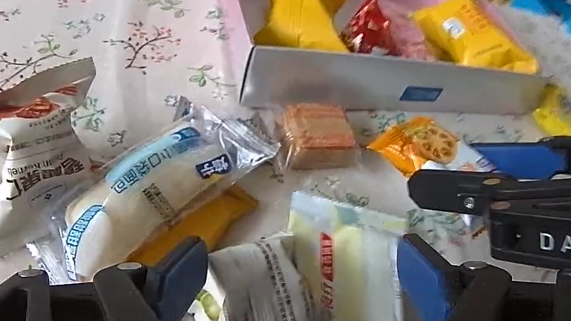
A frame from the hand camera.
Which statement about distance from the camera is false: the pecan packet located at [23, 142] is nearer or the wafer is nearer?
The wafer is nearer
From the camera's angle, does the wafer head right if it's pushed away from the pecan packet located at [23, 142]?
Yes
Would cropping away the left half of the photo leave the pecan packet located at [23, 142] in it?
No
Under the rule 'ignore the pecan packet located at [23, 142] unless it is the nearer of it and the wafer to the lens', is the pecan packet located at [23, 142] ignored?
No
